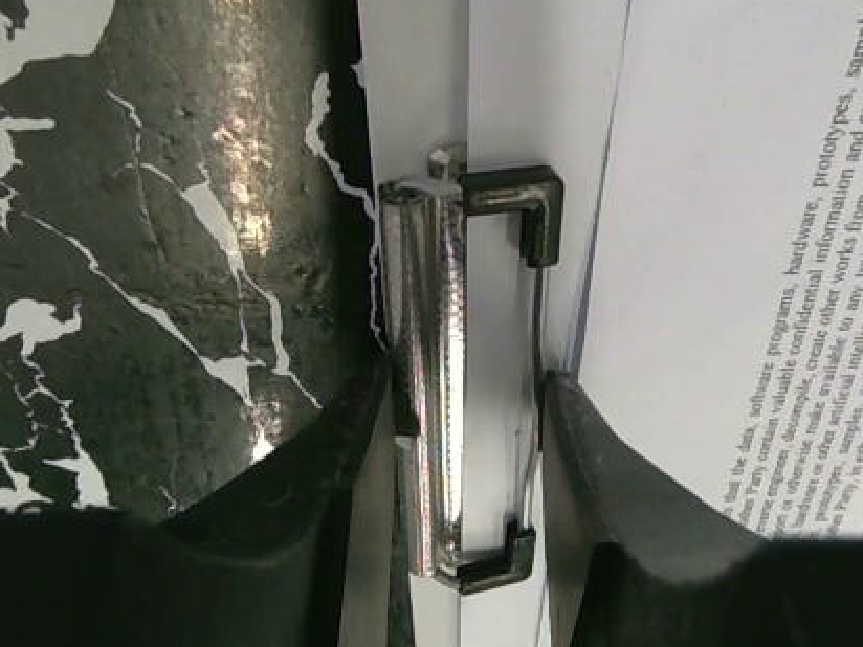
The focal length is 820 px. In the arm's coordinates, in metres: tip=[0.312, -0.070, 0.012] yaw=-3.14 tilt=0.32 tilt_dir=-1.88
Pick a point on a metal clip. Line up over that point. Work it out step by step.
Metal clip: pixel (426, 210)
Going straight down, the gripper lands at: (476, 387)
Gap right in the picture ≈ -0.009 m
Gap up in the picture ≈ 0.038 m
Picture right, in the arm's axes = (cos(yaw), sin(yaw)) = (cos(-3.14), sin(-3.14)) = (-1.000, -0.002)
Picture up, in the arm's axes = (-sin(yaw), cos(yaw)) = (0.002, -1.000)
Move = gap right · picture right + gap up · picture up = -0.009 · (-1.000, -0.002) + 0.038 · (0.002, -1.000) = (0.009, -0.038) m
Goal = tip + move = (0.312, -0.070) + (0.009, -0.038) = (0.321, -0.108) m
Length of the move = √(0.009² + (-0.038)²) = 0.039 m
Lined up before moving (within 0.02 m)? 0.039 ≥ 0.02, so no
